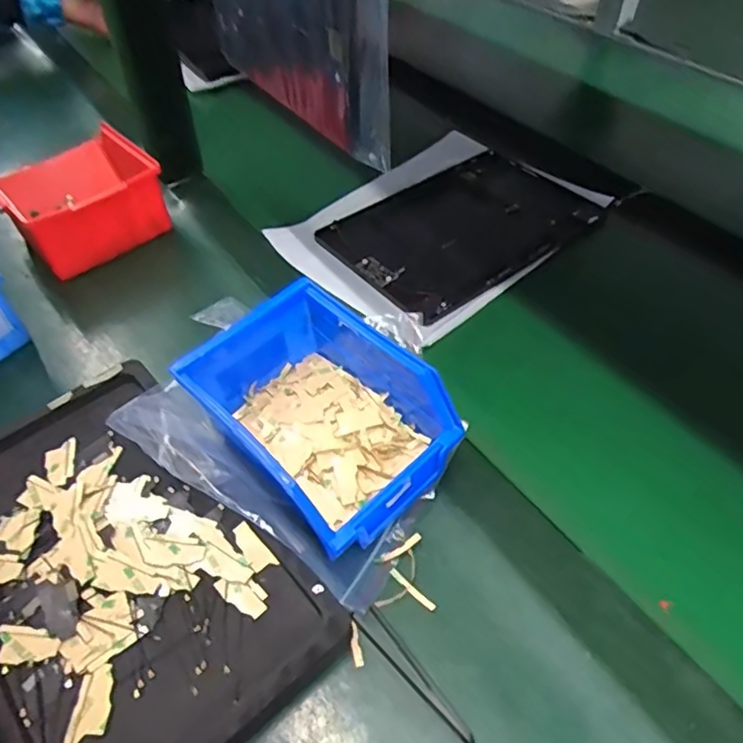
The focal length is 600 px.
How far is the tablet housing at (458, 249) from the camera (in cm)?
55.5
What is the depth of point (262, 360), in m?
0.332
